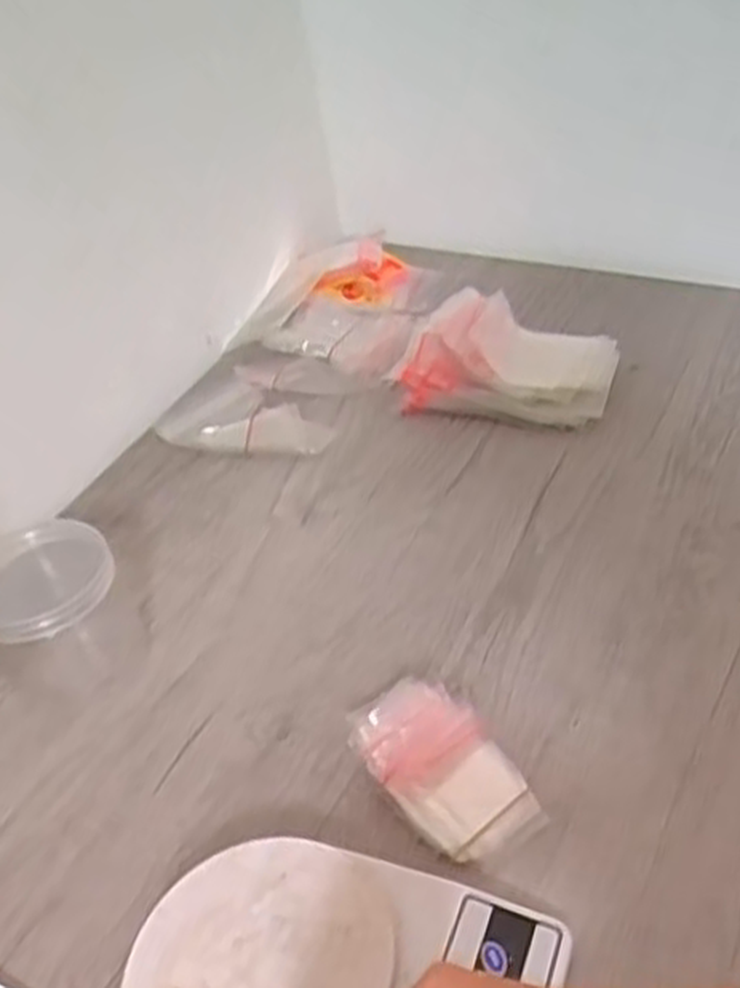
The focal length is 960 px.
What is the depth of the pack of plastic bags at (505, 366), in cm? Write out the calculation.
Edge pixels: (406, 348), (616, 371)
True span ~ 19.0 cm
Span in pixels = sqrt((616 - 406)**2 + (371 - 348)**2) = 211 px
Distance from the camera = focal length * true span / span in pixels = 960 * 19.0 / 211 = 86.4 cm
